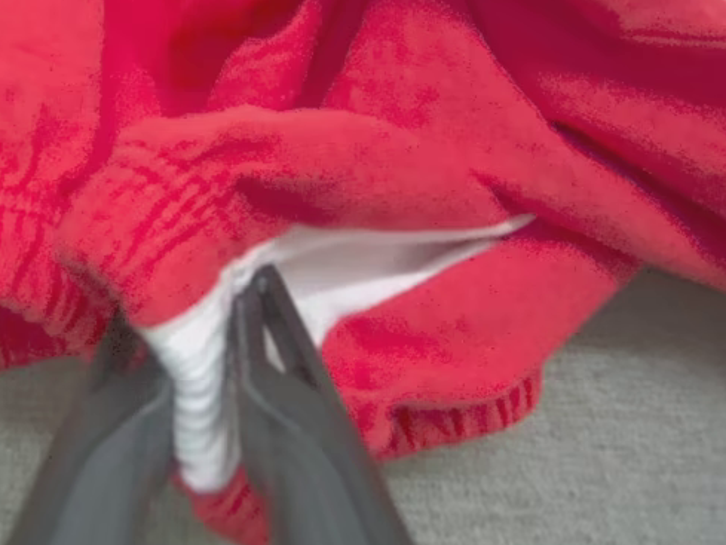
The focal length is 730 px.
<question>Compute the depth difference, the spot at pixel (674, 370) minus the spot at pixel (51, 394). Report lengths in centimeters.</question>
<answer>4.2 centimetres</answer>
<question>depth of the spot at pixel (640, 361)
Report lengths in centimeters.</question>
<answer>17.2 centimetres</answer>
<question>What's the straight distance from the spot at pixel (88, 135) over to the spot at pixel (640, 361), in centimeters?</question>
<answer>12.7 centimetres</answer>
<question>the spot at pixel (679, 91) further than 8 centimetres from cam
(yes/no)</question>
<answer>yes</answer>
